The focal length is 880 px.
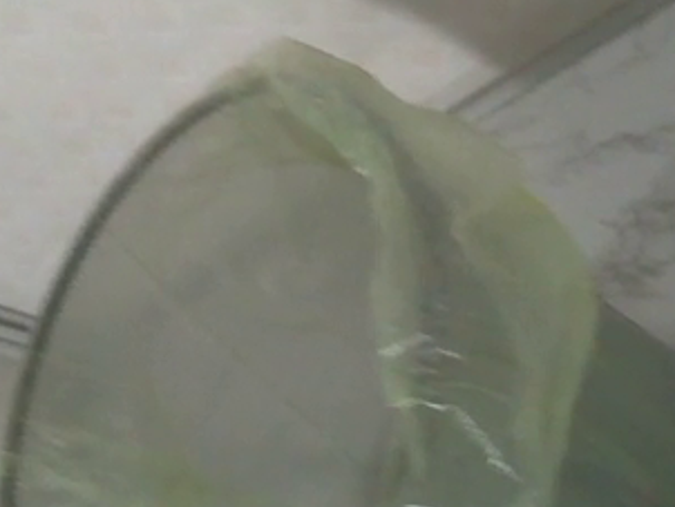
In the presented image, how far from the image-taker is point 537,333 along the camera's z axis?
0.260 metres

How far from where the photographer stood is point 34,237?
2.736 feet

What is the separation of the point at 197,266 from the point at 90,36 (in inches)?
9.64

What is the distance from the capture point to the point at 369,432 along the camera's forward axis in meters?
0.562

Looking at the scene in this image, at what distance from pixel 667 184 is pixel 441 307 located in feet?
1.148

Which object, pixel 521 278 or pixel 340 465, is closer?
pixel 521 278

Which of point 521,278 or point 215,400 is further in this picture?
point 215,400

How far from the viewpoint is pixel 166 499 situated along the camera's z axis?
1.490ft

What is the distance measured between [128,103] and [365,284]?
0.929 feet

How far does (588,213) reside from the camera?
22.48 inches

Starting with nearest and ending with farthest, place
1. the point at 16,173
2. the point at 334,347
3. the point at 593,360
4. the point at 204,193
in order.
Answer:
1. the point at 593,360
2. the point at 204,193
3. the point at 334,347
4. the point at 16,173

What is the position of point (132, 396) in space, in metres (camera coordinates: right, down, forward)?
(-0.107, 0.075, 0.457)

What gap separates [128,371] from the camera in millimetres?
456

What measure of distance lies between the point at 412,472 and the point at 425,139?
0.094m

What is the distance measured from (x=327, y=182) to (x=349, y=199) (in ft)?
0.061

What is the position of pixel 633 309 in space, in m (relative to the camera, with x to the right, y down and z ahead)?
(0.175, 0.033, 0.526)

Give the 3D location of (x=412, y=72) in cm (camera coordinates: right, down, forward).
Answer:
(5.7, -13.9, 67.7)

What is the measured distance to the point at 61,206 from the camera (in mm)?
792

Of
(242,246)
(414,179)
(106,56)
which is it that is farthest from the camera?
(106,56)

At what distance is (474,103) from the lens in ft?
2.242

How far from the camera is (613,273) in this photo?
54.4 cm

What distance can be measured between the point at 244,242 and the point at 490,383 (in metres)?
0.245

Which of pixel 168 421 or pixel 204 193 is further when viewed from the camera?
pixel 168 421
